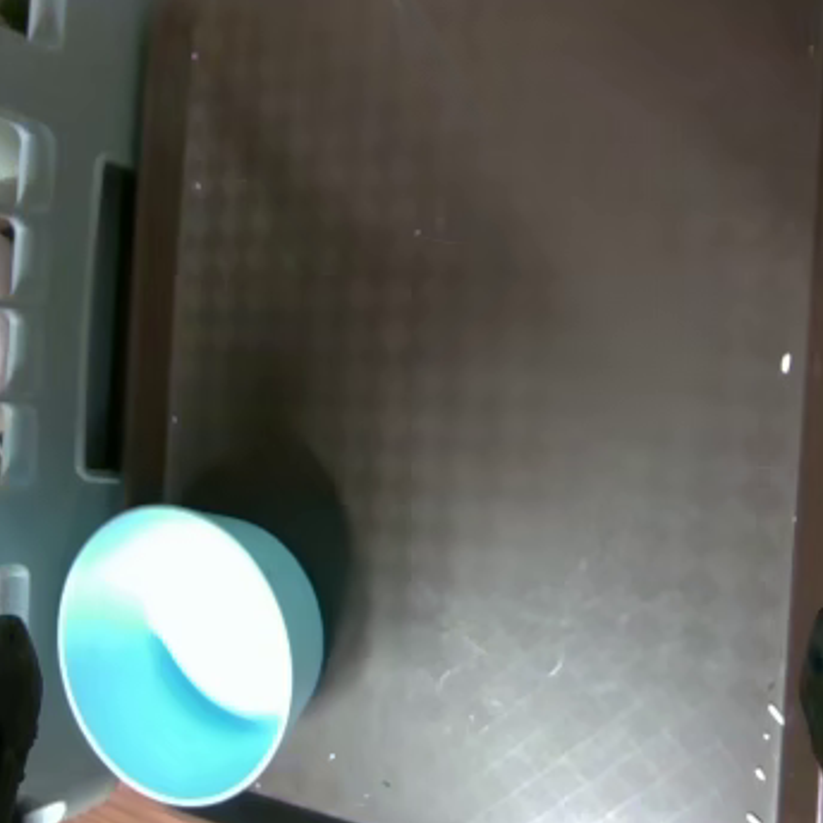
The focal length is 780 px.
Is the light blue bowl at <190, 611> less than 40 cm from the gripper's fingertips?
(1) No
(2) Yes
2
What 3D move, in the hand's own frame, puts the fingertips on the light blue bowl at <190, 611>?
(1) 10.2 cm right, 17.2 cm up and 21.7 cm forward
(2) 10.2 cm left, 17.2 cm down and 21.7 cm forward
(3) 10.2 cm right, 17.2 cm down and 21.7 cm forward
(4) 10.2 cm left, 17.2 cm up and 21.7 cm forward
2
